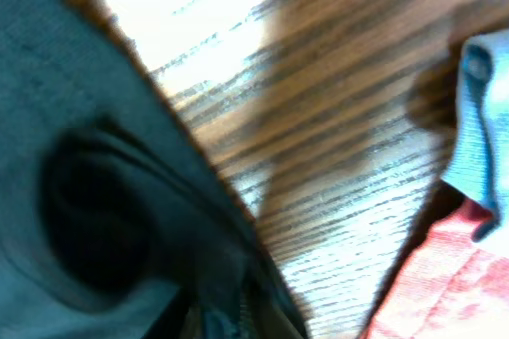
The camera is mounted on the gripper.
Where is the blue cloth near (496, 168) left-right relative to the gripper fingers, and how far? 0.046 metres to the right or so.
